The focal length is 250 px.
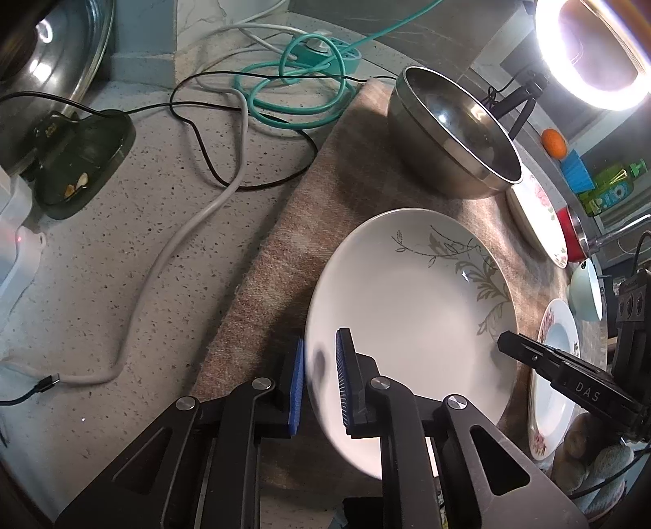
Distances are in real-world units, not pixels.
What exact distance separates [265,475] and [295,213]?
0.165 m

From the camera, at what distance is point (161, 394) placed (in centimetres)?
12.7

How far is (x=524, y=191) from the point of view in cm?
27.8

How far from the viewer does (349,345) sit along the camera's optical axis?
0.342 feet

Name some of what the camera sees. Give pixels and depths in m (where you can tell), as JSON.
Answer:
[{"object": "large steel bowl", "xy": [452, 134]}, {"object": "pale green bowl", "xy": [586, 291]}, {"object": "green hose coil", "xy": [301, 94], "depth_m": 0.250}, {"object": "ring light", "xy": [589, 53]}]

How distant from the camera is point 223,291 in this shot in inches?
6.37

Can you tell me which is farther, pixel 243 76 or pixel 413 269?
pixel 243 76

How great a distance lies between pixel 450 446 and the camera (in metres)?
0.052

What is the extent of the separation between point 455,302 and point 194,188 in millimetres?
227

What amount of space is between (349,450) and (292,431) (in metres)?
0.058

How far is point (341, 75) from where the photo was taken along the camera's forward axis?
0.789 feet

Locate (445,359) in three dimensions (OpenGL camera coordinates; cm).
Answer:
(9.2, -6.6, -16.1)

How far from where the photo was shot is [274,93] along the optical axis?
0.238 metres

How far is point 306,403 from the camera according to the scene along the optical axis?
0.424 feet

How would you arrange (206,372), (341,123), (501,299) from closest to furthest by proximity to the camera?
1. (206,372)
2. (501,299)
3. (341,123)

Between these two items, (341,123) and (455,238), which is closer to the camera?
(455,238)

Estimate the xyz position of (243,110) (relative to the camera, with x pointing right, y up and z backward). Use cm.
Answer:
(-7.7, 15.7, -20.2)

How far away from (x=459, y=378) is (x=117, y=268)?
27.3 cm
